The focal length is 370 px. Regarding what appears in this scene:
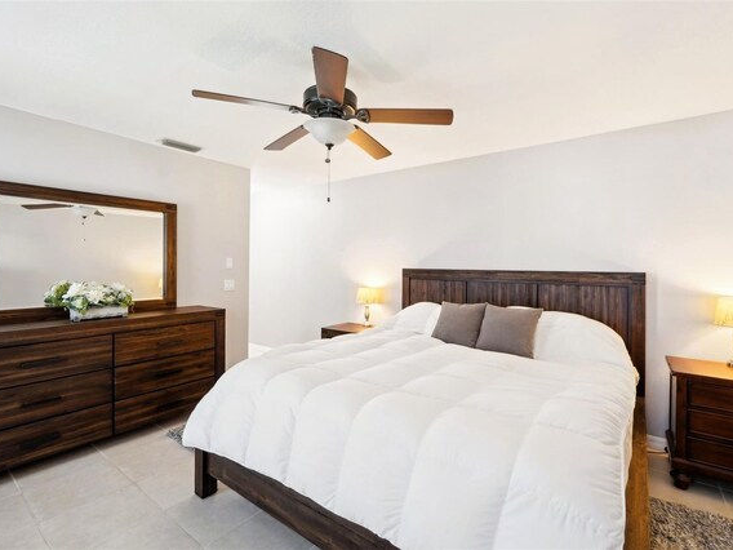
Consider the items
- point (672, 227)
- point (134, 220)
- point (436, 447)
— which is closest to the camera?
point (436, 447)

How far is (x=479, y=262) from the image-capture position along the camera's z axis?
143 inches

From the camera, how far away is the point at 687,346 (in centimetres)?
262

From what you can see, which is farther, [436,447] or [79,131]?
[79,131]

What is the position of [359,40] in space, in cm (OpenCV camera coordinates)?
(-3, -116, 184)

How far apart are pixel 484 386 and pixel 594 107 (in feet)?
6.90

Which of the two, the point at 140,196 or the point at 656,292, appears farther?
the point at 140,196

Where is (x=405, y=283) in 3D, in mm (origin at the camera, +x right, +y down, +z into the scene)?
(443, 93, 4073)

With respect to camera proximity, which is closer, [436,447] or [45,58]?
[436,447]

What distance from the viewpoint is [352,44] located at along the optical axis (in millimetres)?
1875

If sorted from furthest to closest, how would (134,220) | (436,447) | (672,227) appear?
(134,220)
(672,227)
(436,447)

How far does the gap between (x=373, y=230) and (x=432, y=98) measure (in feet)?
7.10

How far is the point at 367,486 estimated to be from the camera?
1.41m

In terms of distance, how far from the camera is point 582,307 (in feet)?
9.82

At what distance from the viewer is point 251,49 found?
197 cm

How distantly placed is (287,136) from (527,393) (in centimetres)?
199

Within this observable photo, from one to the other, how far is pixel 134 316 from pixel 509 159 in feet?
11.6

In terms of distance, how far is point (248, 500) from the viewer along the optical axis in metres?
1.97

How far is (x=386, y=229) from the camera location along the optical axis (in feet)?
14.3

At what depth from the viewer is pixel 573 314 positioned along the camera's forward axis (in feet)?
9.34

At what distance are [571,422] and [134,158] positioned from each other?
12.7 feet

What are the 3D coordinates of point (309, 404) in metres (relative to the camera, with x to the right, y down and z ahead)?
(-0.26, 0.59, 1.70)

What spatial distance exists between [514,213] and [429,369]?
200cm
